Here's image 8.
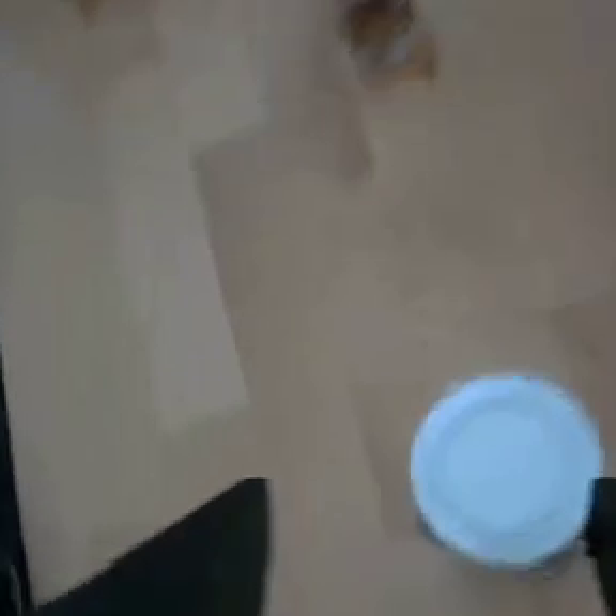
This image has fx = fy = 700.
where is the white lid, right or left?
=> Right.
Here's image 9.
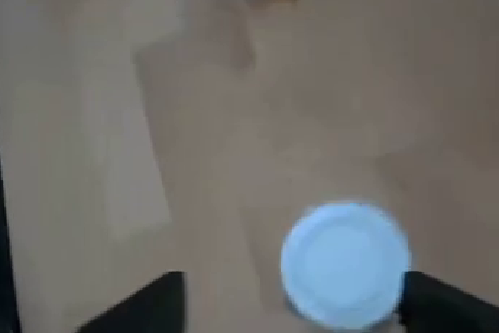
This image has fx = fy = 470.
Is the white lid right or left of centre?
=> Right.
